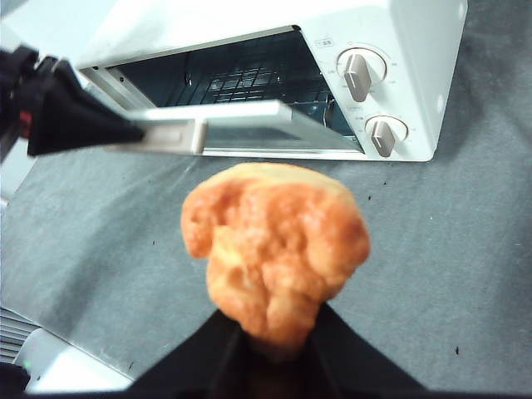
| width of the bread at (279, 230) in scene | 1.7 in |
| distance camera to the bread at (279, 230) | 3.3 in |
